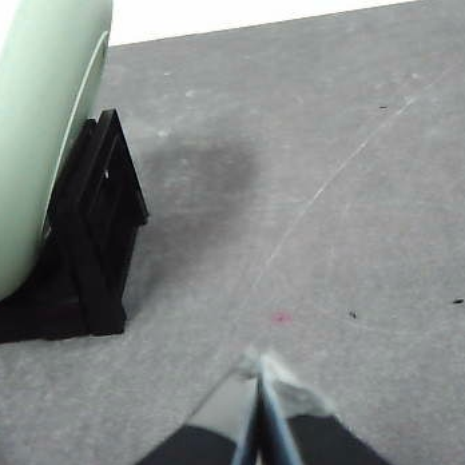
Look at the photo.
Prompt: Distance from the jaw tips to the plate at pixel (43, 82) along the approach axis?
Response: 0.126 metres.

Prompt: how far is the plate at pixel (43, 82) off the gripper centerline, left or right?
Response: 0.083 metres to the left.

